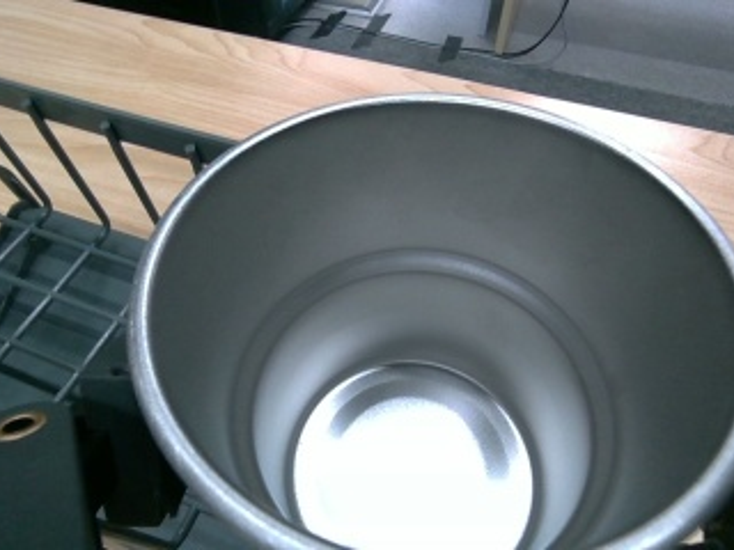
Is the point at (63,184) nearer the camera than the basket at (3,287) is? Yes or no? no
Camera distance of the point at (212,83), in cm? 31.5cm
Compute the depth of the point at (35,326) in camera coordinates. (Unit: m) 0.179m
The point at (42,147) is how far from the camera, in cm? 28.4cm
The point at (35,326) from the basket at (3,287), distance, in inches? 0.9in
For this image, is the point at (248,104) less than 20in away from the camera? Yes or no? yes
